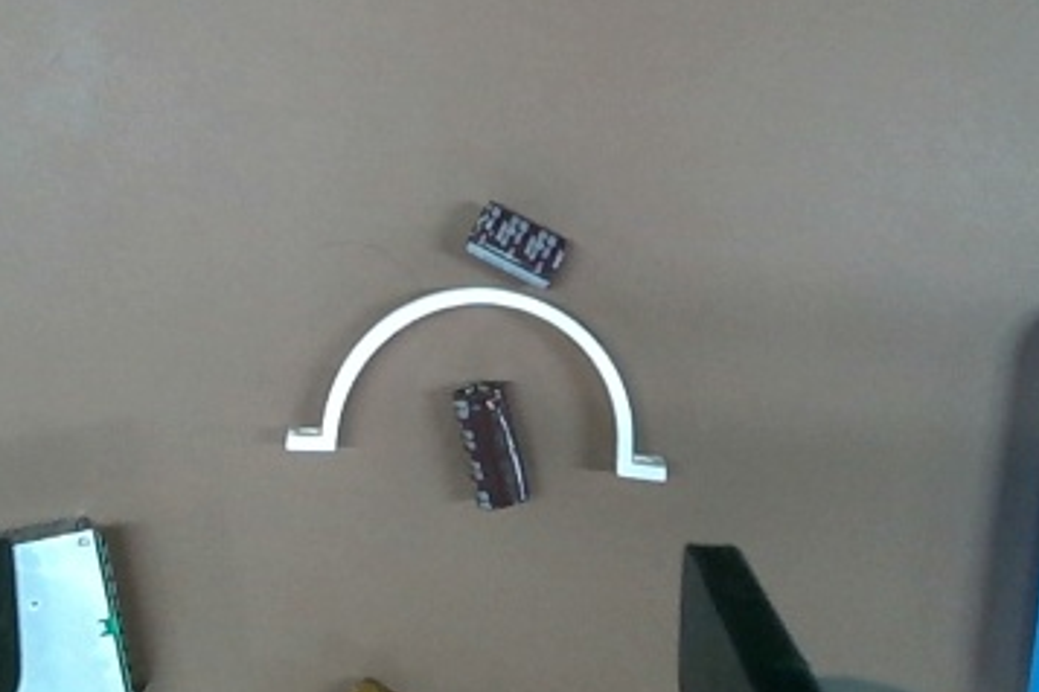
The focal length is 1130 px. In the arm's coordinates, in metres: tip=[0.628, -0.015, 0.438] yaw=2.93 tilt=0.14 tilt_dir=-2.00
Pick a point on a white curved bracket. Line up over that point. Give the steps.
White curved bracket: pixel (309, 437)
Where the gripper would land: (379, 341)
Gap right in the picture ≈ -0.036 m
Gap up in the picture ≈ -0.050 m
Picture right, in the arm's axes = (cos(yaw), sin(yaw)) = (cos(2.93), sin(2.93)) = (-0.978, 0.210)
Picture up, in the arm's axes = (-sin(yaw), cos(yaw)) = (-0.210, -0.978)
Move = gap right × picture right + gap up × picture up = -0.036 × (-0.978, 0.210) + (-0.050) × (-0.210, -0.978) = (0.046, 0.041) m
Target = tip + move = (0.628, -0.015) + (0.046, 0.041) = (0.674, 0.026) m
Distance to move = √(0.046² + 0.041²) = 0.062 m
Already lined up (within 0.02 m)? 0.062 ≥ 0.02, so no
